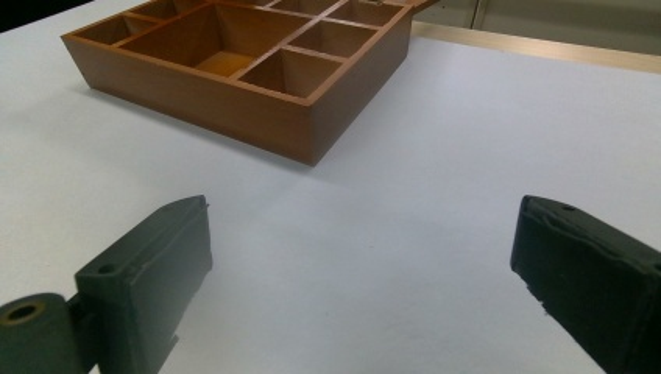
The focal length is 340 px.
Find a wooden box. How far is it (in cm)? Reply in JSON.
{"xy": [267, 70], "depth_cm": 25.6}
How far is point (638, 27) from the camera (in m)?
1.252
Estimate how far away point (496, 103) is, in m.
0.285
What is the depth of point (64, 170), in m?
0.247
